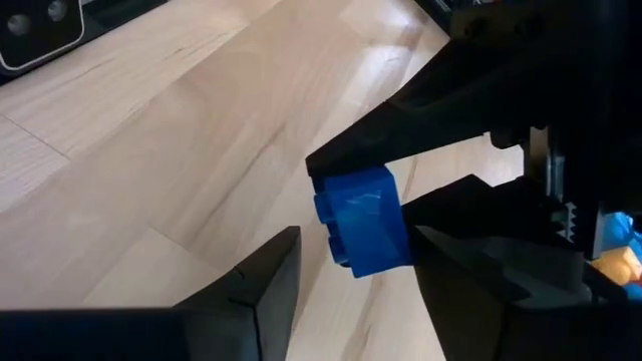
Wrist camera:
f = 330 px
Teleop here, how wide is the small blue block near <357, 205> so I can set the jaws? Answer in cm. Tell me briefly. About 2.2 cm across.
What is the longest measurement of the small blue block near <357, 205>? Answer in cm. Tell me briefly. Somewhere around 3.1 cm.
Distance of the small blue block near <357, 205> from the lens? Answer in cm. Answer in a sentence. It's roughly 9.3 cm from the lens.
